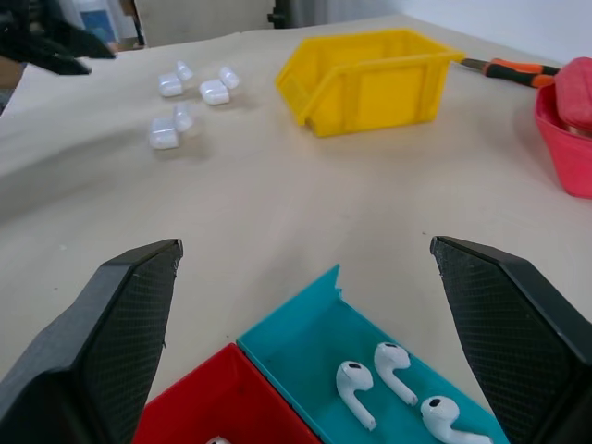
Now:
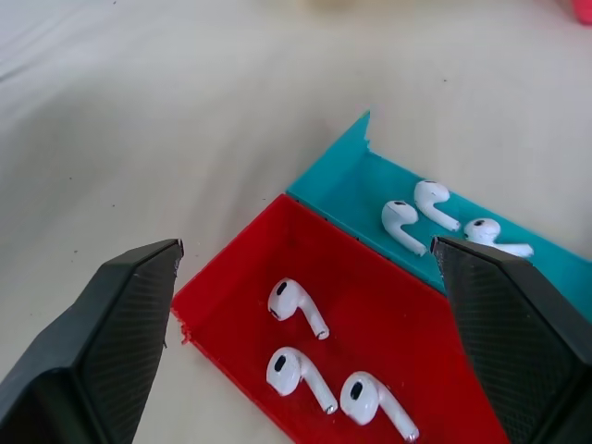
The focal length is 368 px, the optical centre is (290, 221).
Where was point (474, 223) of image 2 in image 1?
[430, 402]
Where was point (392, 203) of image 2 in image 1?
[347, 364]
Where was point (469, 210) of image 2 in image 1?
[430, 380]
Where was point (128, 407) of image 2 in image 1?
on the gripper
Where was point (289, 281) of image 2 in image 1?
[219, 441]
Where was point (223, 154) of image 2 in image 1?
[201, 283]
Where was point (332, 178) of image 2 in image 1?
[294, 326]
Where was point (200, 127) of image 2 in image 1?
[188, 252]
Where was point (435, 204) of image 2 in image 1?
[394, 370]
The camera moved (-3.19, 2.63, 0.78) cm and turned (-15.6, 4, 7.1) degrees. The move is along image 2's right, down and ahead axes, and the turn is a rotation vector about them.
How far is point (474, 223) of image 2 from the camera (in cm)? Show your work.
Match in image 1: (430, 402)
Lens distortion: small
Corrected for the turn = (430, 402) rotated by (15.6, -4, -7.1) degrees = (404, 273)
Disparity in x = 404 - 474 = -70 px
Pixels from centre = 404 - 290 = 114 px
Depth = (focal length * move right - pixels from centre * move ahead) / disparity = (368 * (-3.19) - 114 * 0.78) / (-70) = (-1173.92 - 88.92) / (-70) = -1262.84 / (-70) = 18.0 cm
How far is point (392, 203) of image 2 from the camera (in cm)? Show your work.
Match in image 1: (347, 364)
Lens distortion: small
Corrected for the turn = (347, 364) rotated by (15.6, -4, -7.1) degrees = (328, 251)
Disparity in x = 328 - 392 = -64 px
Pixels from centre = 328 - 290 = 38 px
Depth = (focal length * move right - pixels from centre * move ahead) / disparity = (368 * (-3.19) - 38 * 0.78) / (-64) = (-1173.92 - 29.64) / (-64) = -1203.56 / (-64) = 18.8 cm
